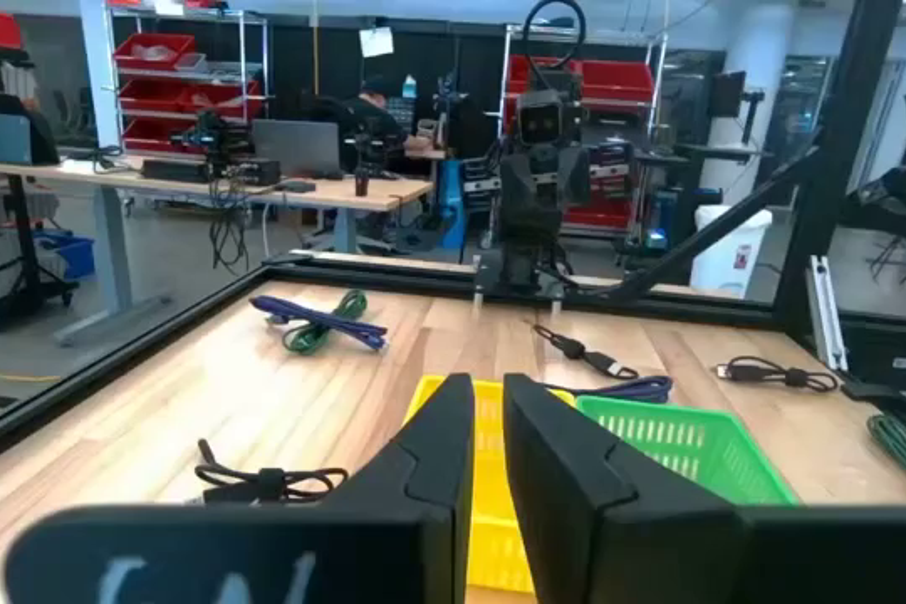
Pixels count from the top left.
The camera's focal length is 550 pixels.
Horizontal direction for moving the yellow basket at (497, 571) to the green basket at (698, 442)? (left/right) right
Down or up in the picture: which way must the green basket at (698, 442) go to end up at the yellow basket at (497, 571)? down
